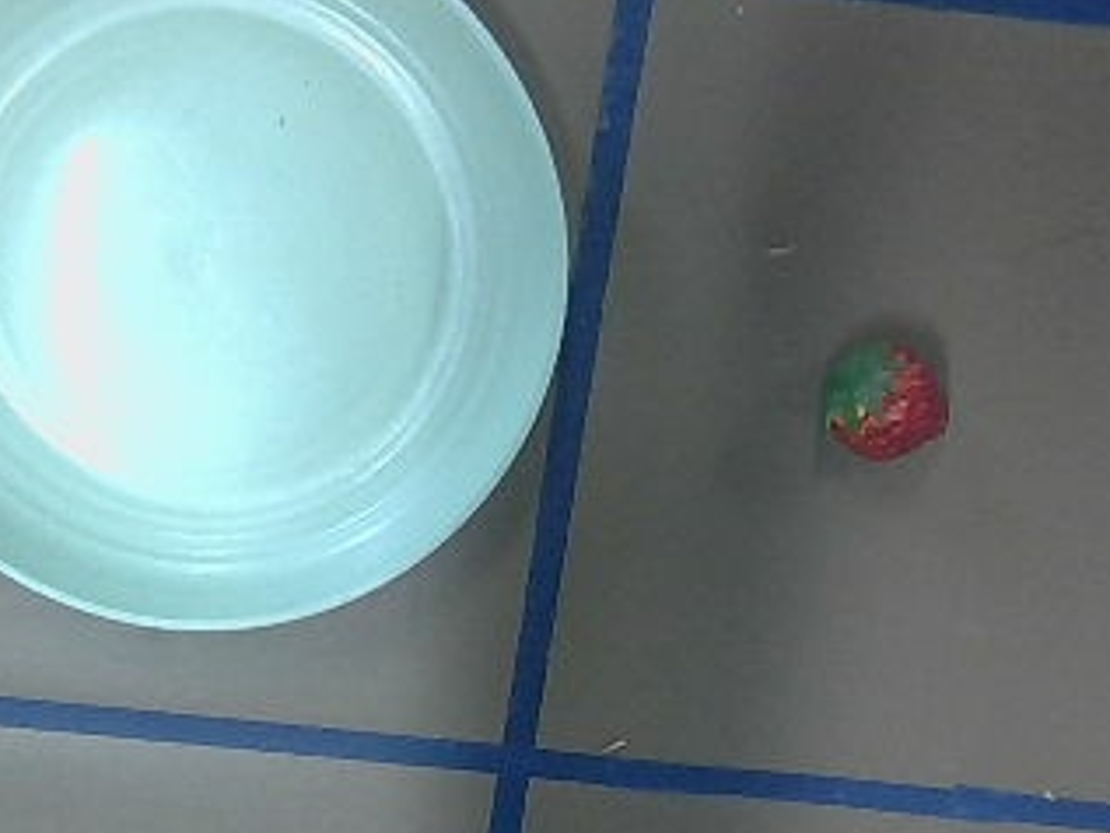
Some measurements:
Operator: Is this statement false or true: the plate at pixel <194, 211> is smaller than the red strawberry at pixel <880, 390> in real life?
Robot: False
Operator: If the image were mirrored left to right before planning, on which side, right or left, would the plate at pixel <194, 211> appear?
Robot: Right
